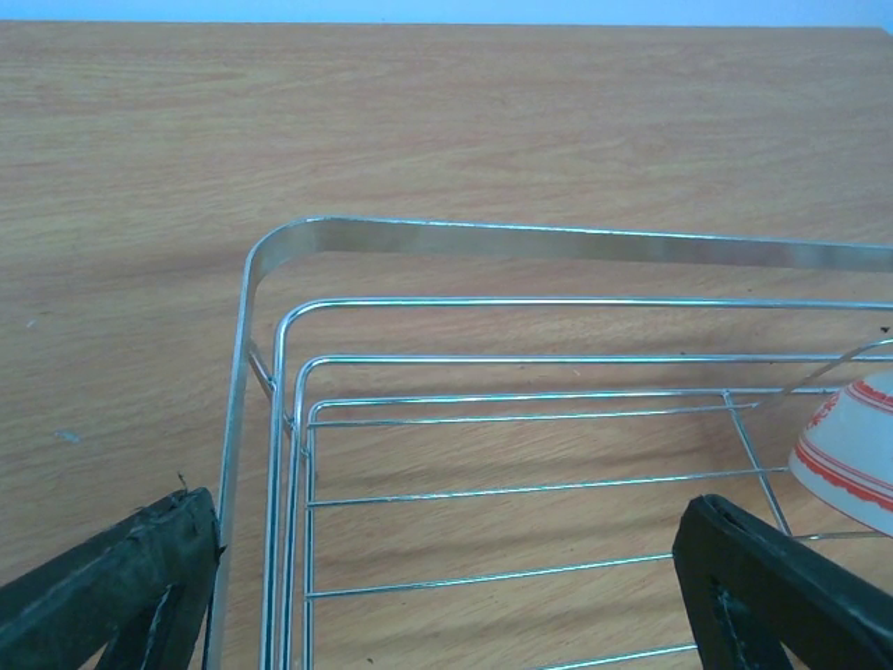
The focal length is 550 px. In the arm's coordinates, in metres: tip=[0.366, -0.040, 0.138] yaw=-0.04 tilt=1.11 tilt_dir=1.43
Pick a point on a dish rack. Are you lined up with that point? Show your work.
Dish rack: at (293, 593)
Spot straight below the gripper: (372, 633)
Error right in the image ≈ -0.030 m
Error up in the image ≈ 0.011 m
Image right, in the arm's axes = (cos(yaw), sin(yaw)) = (cos(-0.04), sin(-0.04)) = (0.999, -0.040)
Image up, in the arm's axes = (-sin(yaw), cos(yaw)) = (0.040, 0.999)
Move = error right * image right + error up * image up = -0.030 * (0.999, -0.040) + 0.011 * (0.040, 0.999) = (-0.030, 0.012) m
Target = tip + move = (0.366, -0.040) + (-0.030, 0.012) = (0.336, -0.028) m
Distance to move = sqrt((-0.030)^2 + 0.012^2) = 0.032 m
Lined up (within 0.02 m)? 0.032 >= 0.02, so no
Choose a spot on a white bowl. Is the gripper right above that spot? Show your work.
White bowl: at (842, 457)
Spot straight below the gripper: (372, 633)
Error right in the image ≈ 0.162 m
Error up in the image ≈ 0.055 m
Image right, in the arm's axes = (cos(yaw), sin(yaw)) = (cos(-0.04), sin(-0.04)) = (0.999, -0.040)
Image up, in the arm's axes = (-sin(yaw), cos(yaw)) = (0.040, 0.999)
Move = error right * image right + error up * image up = 0.162 * (0.999, -0.040) + 0.055 * (0.040, 0.999) = (0.164, 0.048) m
Target = tip + move = (0.366, -0.040) + (0.164, 0.048) = (0.530, 0.008) m
Distance to move = sqrt(0.164^2 + 0.048^2) = 0.171 m
Lined up (within 0.02 m)? 0.171 >= 0.02, so no
